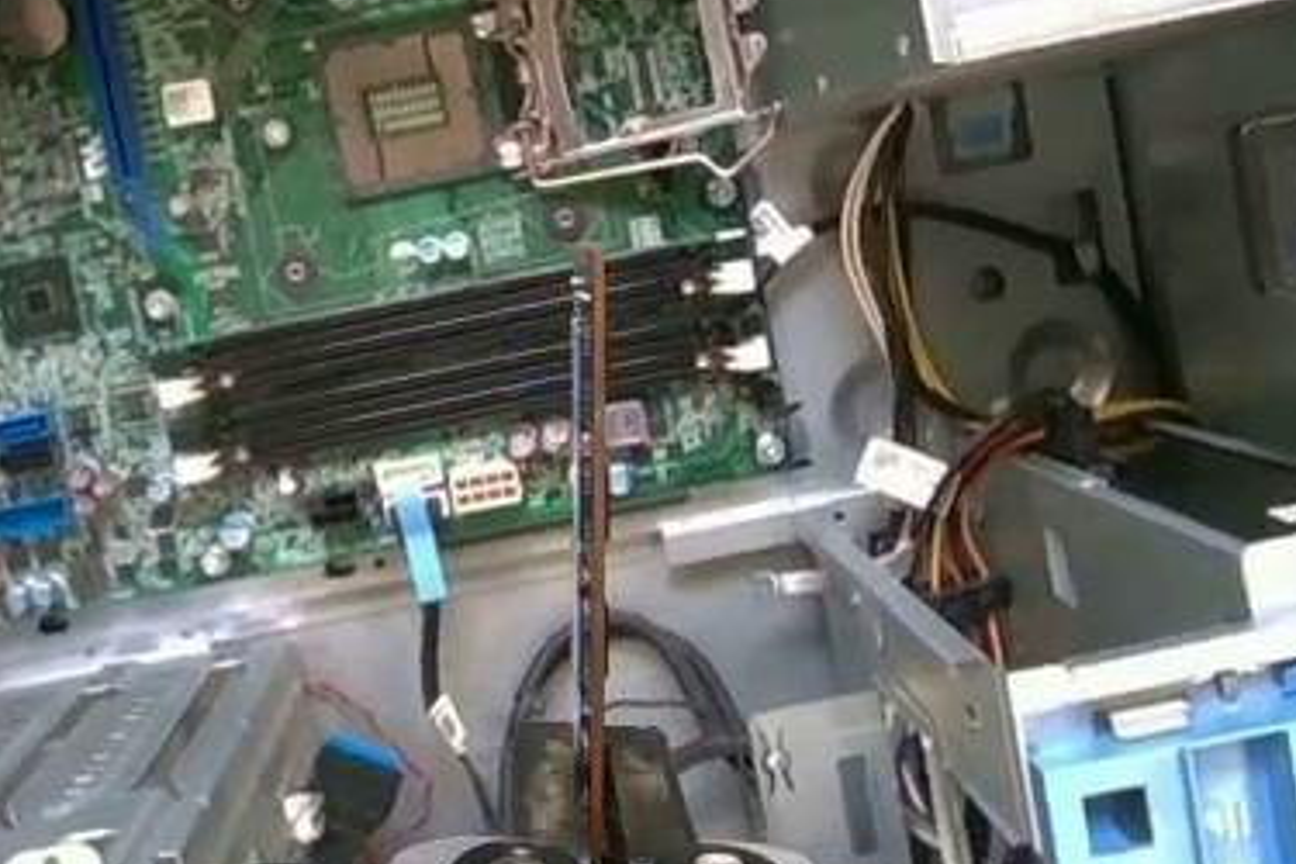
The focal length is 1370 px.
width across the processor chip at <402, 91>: 0.039 m
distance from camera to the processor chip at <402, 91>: 0.369 m
